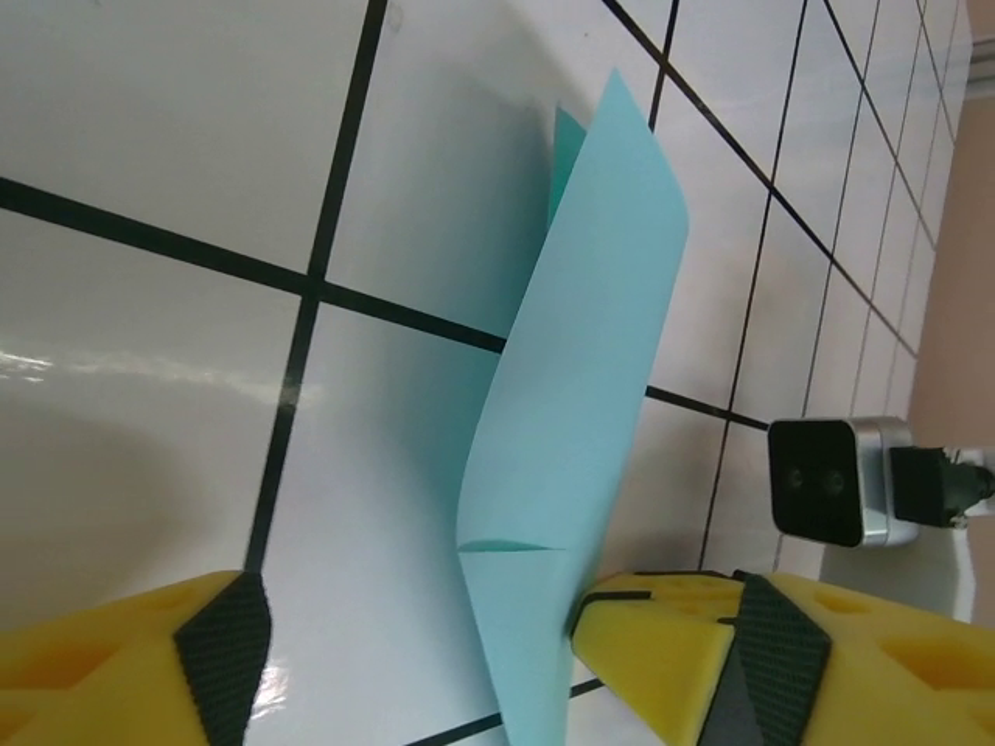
Find: distance between gripper tips and the paper @ <583, 390>. I need it in cm. Answer: 7.5
